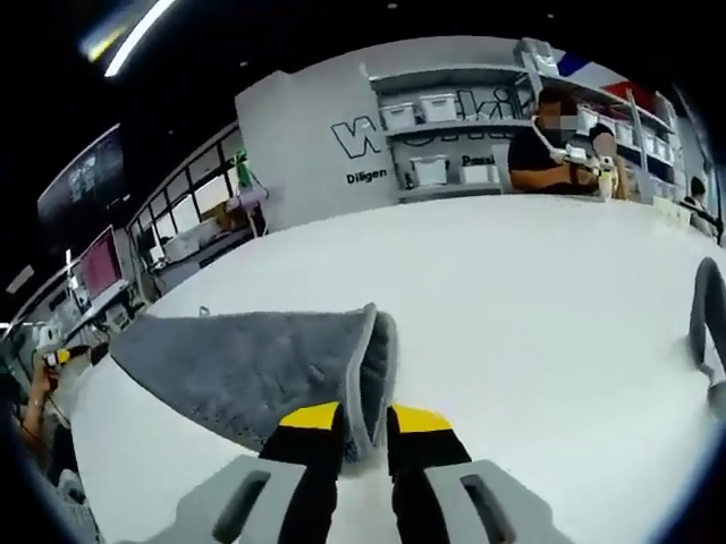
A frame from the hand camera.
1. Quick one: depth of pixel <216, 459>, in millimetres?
roughly 126 mm
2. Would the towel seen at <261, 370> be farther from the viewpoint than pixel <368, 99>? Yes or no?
no
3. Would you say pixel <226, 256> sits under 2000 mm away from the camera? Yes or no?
yes
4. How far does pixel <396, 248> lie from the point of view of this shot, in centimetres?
roughly 44.4 cm
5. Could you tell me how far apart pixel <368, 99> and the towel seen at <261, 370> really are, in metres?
roughly 2.812 m
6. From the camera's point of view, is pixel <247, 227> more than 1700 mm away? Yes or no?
yes
